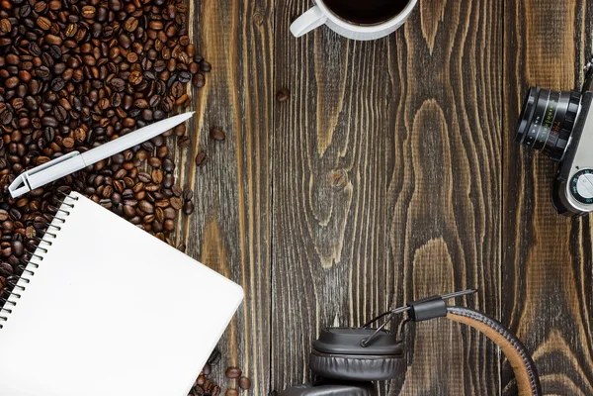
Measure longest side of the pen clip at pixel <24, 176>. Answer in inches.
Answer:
2.3
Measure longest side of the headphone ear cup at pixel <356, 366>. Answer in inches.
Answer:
2.6
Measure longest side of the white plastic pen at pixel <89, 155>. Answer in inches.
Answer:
5.7
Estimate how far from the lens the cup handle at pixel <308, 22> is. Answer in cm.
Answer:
80.7
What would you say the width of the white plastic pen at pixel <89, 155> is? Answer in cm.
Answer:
0.9
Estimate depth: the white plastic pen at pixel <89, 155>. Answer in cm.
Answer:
83.8
